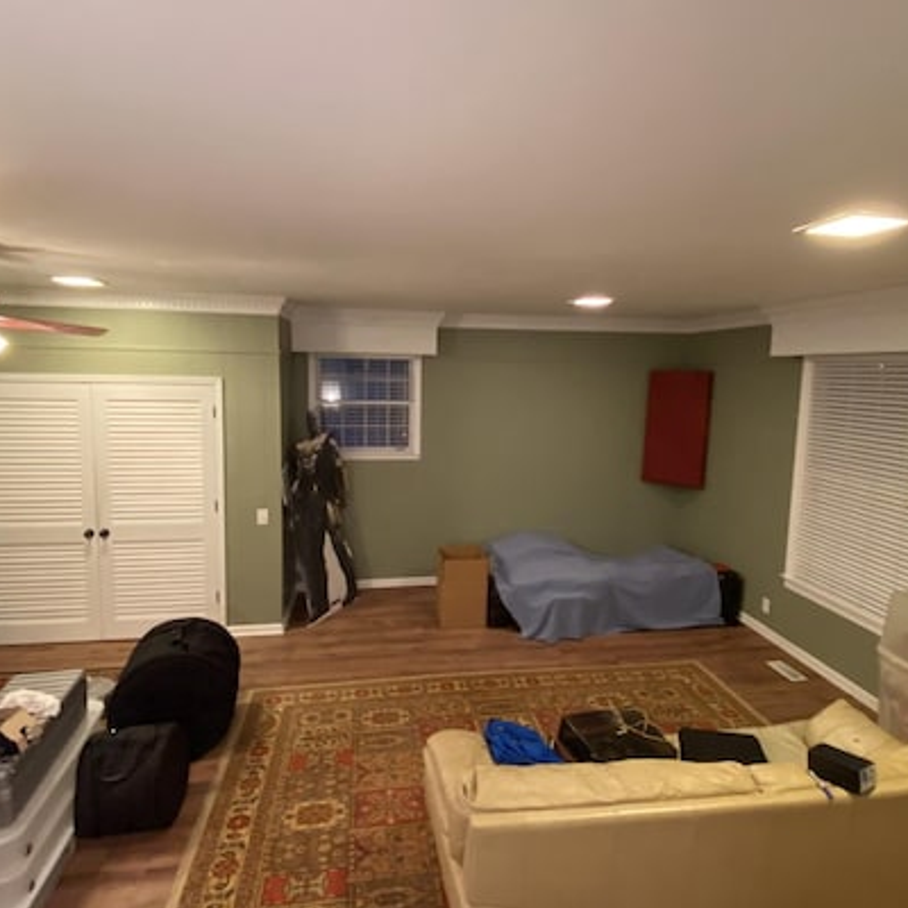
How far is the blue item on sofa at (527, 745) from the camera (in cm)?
284.6
